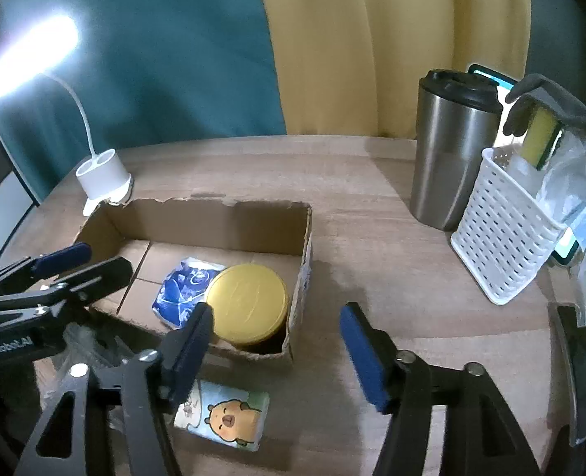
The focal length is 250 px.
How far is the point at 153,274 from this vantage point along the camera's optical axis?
250 millimetres

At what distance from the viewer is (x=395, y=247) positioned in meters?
0.250

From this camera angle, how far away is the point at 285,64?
0.322 meters

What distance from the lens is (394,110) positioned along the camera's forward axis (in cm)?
36.5

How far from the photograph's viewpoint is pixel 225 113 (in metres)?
0.415

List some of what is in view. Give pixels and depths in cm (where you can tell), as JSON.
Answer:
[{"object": "can", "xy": [246, 298], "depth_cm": 15.5}, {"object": "cartoon animal", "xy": [226, 419], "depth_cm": 13.7}, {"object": "steel tumbler", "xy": [450, 155], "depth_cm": 19.1}, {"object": "white perforated basket", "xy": [503, 233]}, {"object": "box", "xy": [207, 217], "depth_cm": 23.1}]

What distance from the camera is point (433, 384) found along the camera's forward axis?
61 millimetres

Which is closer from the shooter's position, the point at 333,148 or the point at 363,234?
the point at 363,234

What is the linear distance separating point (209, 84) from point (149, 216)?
0.889ft

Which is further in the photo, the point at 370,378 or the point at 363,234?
the point at 363,234

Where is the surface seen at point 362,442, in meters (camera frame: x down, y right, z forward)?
(0.150, 0.053, 0.136)

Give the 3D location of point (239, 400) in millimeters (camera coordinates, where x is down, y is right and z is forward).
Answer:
(114, -36, 148)

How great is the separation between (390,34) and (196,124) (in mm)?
386

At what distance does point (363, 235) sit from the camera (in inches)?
10.45

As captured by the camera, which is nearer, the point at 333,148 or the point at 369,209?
the point at 369,209

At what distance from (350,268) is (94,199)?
1.433 feet

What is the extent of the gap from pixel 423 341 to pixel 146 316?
26.2 cm

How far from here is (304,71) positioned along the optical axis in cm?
32.7
